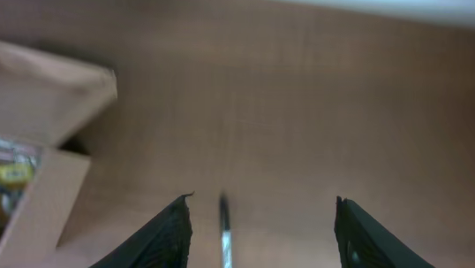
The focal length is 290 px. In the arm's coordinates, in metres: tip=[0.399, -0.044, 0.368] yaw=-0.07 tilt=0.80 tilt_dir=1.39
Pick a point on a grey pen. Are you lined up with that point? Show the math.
Grey pen: pixel (225, 219)
Spot straight below the gripper: (239, 215)
Gap right in the image ≈ -0.022 m
Gap up in the image ≈ -0.007 m
Image right, in the arm's axes = (cos(yaw), sin(yaw)) = (cos(-0.07), sin(-0.07)) = (0.998, -0.070)
Image up, in the arm's axes = (-sin(yaw), cos(yaw)) = (0.070, 0.998)
Move = gap right * image right + gap up * image up = -0.022 * (0.998, -0.070) + (-0.007) * (0.070, 0.998) = (-0.022, -0.005) m
Target = tip + move = (0.399, -0.044) + (-0.022, -0.005) = (0.377, -0.049) m
Distance to move = sqrt((-0.022)^2 + (-0.005)^2) = 0.023 m
Lined up (within 0.02 m)? 0.023 >= 0.02, so no
